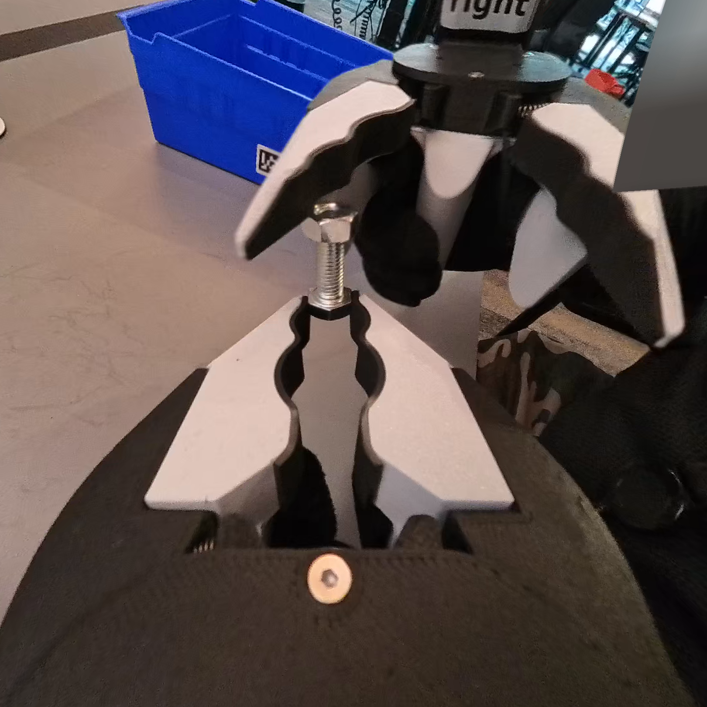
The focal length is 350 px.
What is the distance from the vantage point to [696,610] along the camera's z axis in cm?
14.9

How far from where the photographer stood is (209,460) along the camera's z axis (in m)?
0.07

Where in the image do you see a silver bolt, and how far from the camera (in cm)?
(331, 254), 11.4 cm

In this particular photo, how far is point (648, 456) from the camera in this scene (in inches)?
7.50

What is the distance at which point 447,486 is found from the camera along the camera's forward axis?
6.8 cm

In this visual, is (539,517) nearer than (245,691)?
No

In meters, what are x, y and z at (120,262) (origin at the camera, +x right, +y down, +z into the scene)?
(-0.182, -0.071, 0.258)

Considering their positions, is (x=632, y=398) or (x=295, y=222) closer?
(x=295, y=222)

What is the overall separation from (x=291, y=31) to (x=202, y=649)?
1.838 feet

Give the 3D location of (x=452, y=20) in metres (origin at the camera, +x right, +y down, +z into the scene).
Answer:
(0.044, -0.152, 0.155)

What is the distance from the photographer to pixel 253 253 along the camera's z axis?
0.09 m

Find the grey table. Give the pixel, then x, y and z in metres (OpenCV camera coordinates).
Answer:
(72,279), at (-0.204, -0.054, 0.238)

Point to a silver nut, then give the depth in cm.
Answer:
(328,298), 12.6 cm

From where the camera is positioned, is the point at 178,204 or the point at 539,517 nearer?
the point at 539,517

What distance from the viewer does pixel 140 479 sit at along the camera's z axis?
0.07 metres

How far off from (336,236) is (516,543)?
8.8 cm

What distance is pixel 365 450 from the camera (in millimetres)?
74

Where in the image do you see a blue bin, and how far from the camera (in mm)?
(239, 88), 278 mm

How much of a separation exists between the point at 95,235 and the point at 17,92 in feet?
0.73

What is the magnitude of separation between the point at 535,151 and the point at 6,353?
29.2 cm

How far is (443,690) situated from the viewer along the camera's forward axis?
43 mm
